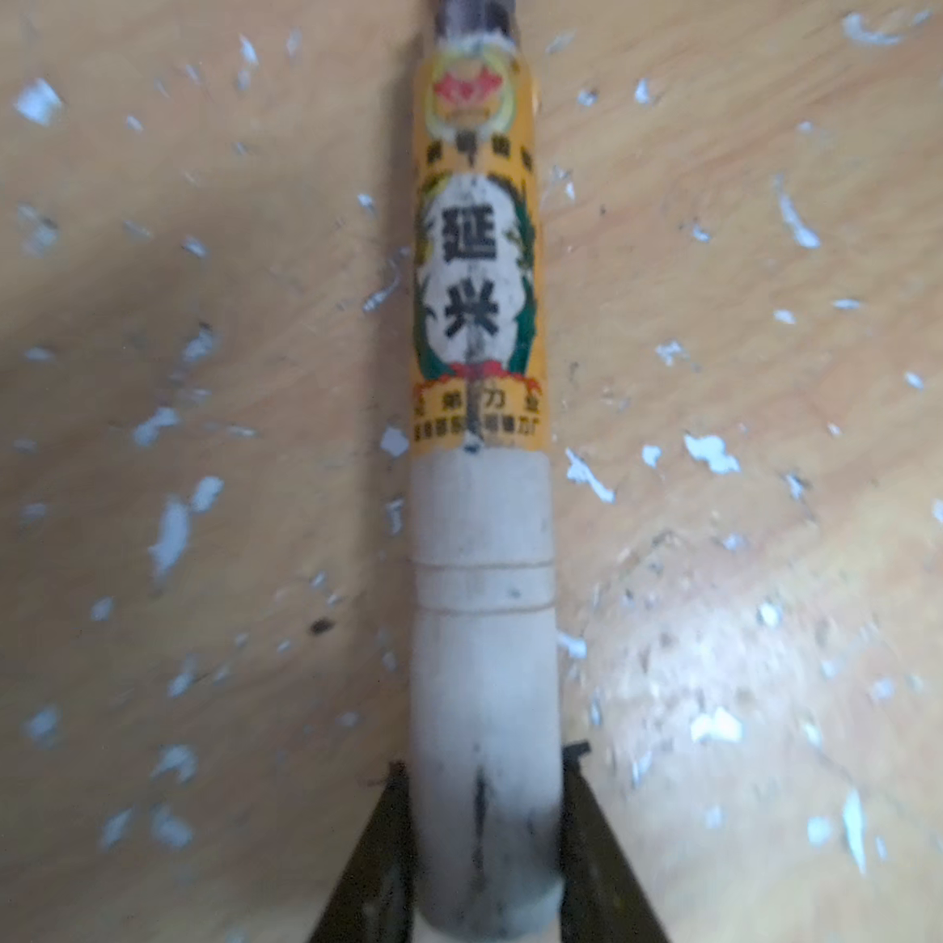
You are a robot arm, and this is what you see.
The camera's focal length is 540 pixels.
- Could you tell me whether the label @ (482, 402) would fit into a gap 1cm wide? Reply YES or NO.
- NO
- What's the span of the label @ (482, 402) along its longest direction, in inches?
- approx. 2.4in
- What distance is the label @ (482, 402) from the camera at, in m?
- approx. 0.084m
